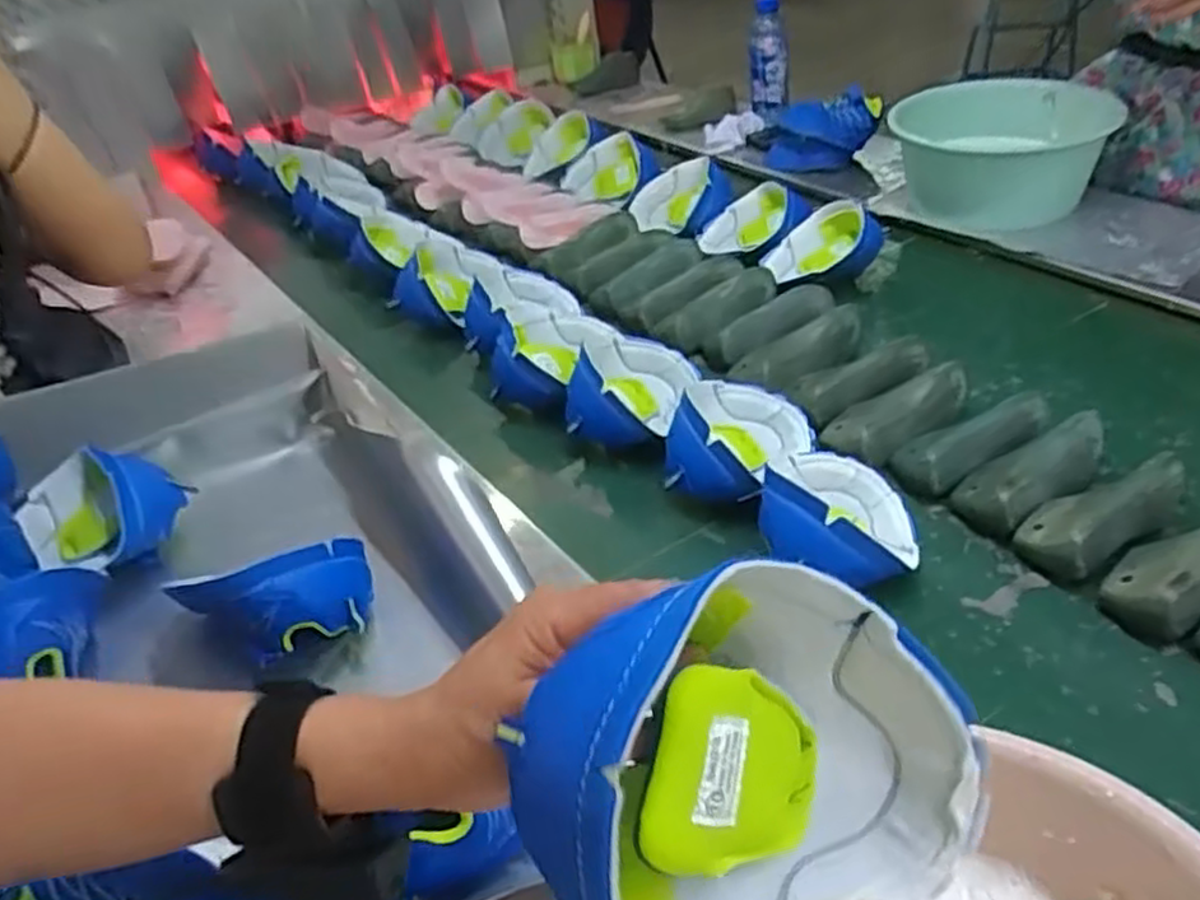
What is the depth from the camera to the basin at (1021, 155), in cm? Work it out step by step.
Edges: (885, 122), (1124, 122)
Real size parallel to the image plane ~ 36.2 cm
Size in the image = 1124 - 885 = 239 px
Focal length ~ 880 px
Depth = focal length * real size / size in the image = 880 * 36.2 / 239 = 133.3 cm
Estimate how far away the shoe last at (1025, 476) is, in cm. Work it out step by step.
Edges: (958, 517), (1102, 422)
Real size parallel to the image plane ~ 16.1 cm
Size in the image = sqrt((1102 - 958)**2 + (517 - 422)**2) = 173 px
Depth = focal length * real size / size in the image = 880 * 16.1 / 173 = 81.9 cm
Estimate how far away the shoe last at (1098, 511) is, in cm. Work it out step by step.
Edges: (1023, 561), (1183, 464)
Real size parallel to the image plane ~ 16.4 cm
Size in the image = sqrt((1183 - 1023)**2 + (561 - 464)**2) = 187 px
Depth = focal length * real size / size in the image = 880 * 16.4 / 187 = 77.2 cm
